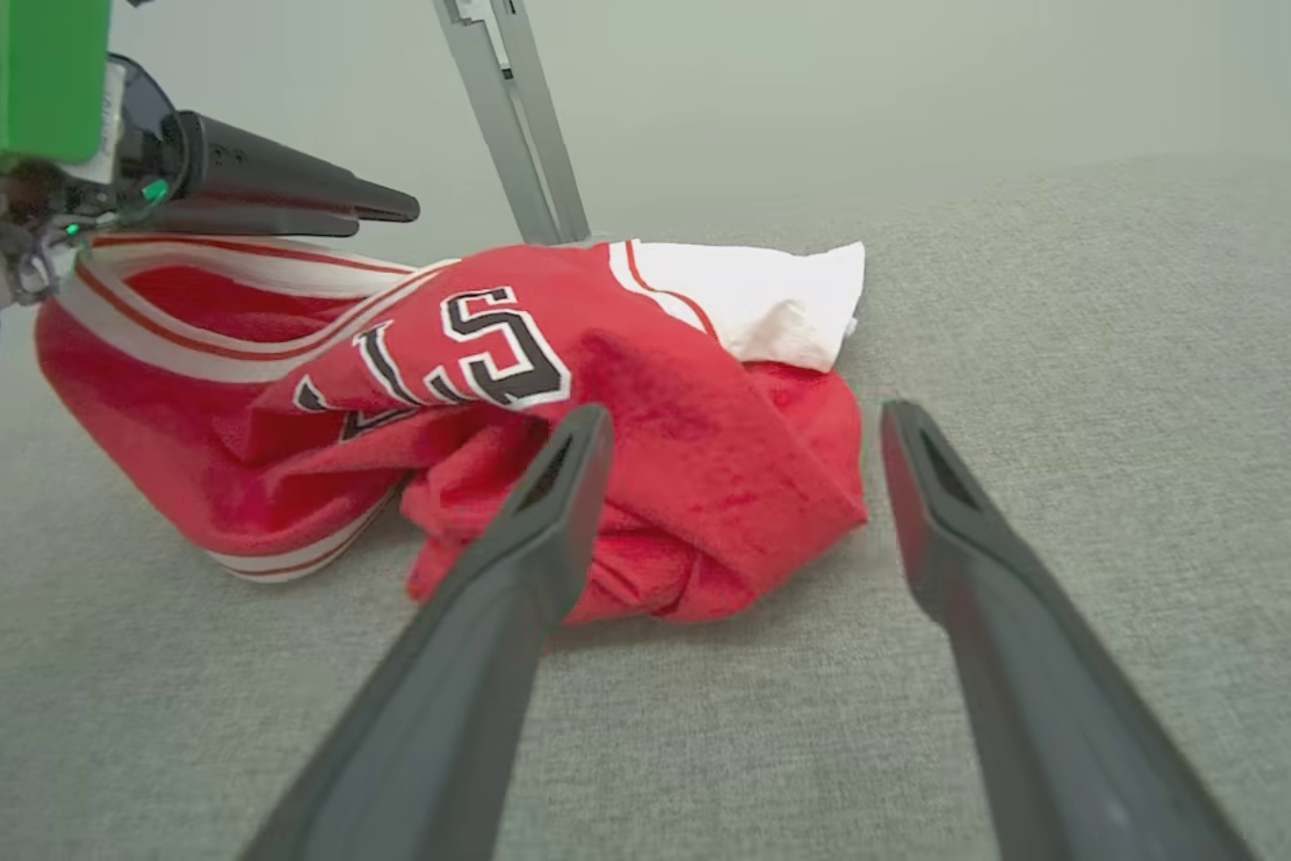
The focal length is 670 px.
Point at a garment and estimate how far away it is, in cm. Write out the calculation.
Pixel: (291, 376)
Edge pixels: (82, 423), (859, 433)
Span in the image = √((859 − 82)² + (433 − 423)²) = 777 px
Physical span ≈ 24.5 cm
Distance = focal length × physical span ÷ span in the image = 670 × 24.5 ÷ 777 = 21.1 cm
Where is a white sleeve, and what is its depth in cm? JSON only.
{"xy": [767, 299], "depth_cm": 24.8}
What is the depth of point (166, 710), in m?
0.193
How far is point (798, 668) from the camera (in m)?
0.177
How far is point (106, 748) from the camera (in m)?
0.187
